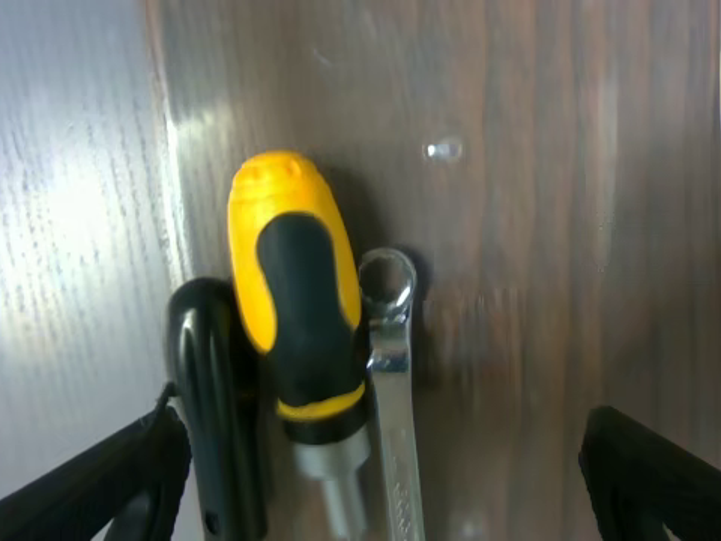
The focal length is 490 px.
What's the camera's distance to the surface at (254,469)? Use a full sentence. The surface at (254,469) has a depth from the camera of 0.140 meters.
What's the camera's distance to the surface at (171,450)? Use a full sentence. The surface at (171,450) has a depth from the camera of 0.092 meters.
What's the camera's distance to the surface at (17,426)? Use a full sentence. The surface at (17,426) has a depth from the camera of 0.157 meters.
